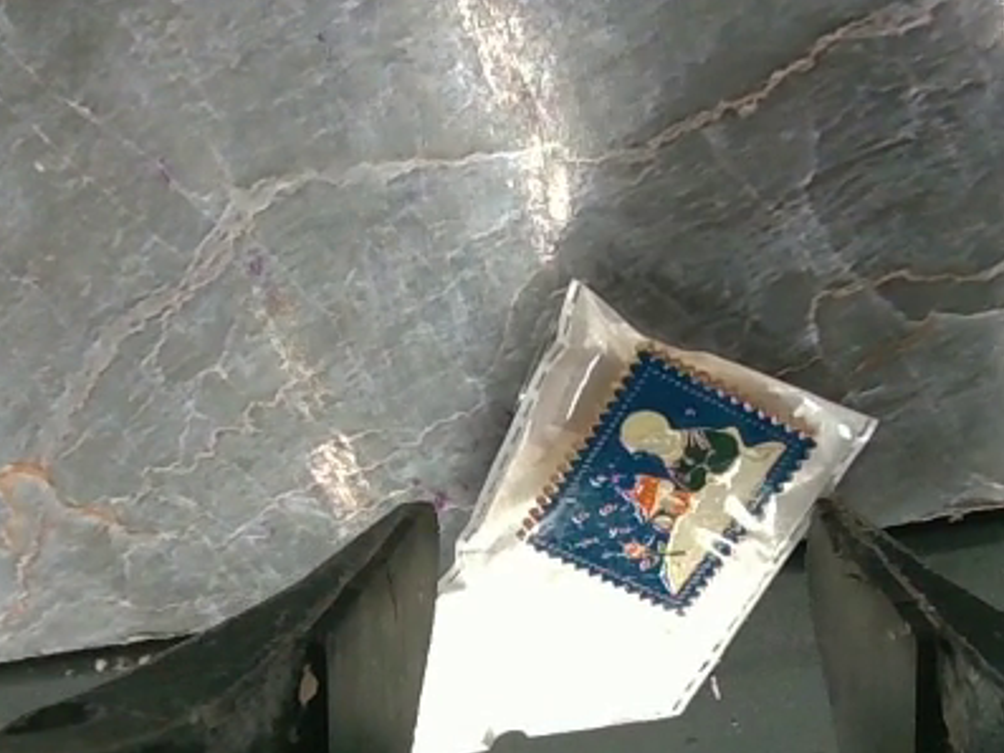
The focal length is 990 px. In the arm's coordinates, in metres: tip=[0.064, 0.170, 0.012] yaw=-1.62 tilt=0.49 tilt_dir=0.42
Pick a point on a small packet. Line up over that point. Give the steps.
Small packet: at (658, 476)
Where the gripper would land: (621, 532)
Offset right in the picture ≈ 0.006 m
Offset up in the picture ≈ 0.009 m
Picture right, in the arm's axes = (cos(yaw), sin(yaw)) = (cos(-1.62), sin(-1.62)) = (-0.049, -0.999)
Picture up, in the arm's axes = (-sin(yaw), cos(yaw)) = (0.999, -0.049)
Move = offset right × picture right + offset up × picture up = 0.006 × (-0.049, -0.999) + 0.009 × (0.999, -0.049) = (0.009, -0.006) m
New position = tip + move = (0.064, 0.170) + (0.009, -0.006) = (0.073, 0.164) m
Length of the move = √(0.009² + (-0.006)²) = 0.011 m
Lined up to begin with (within 0.02 m)? 0.011 < 0.02, so yes
